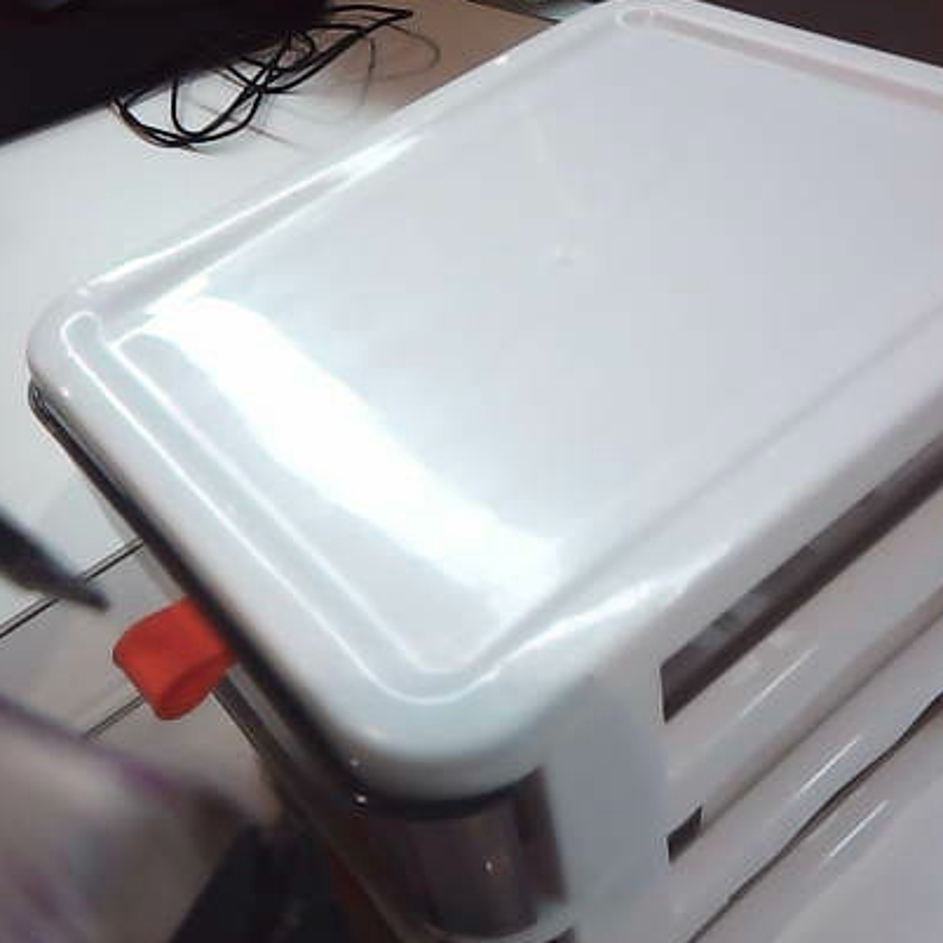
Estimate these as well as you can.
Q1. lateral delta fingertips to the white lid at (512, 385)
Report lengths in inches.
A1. Relative to the jaws, the side-to-side position of the white lid at (512, 385) is 1 in right.

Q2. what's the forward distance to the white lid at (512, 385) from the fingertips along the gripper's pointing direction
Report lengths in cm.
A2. Measured along the approach axis, the fingertips are short of the white lid at (512, 385) by 8 cm.

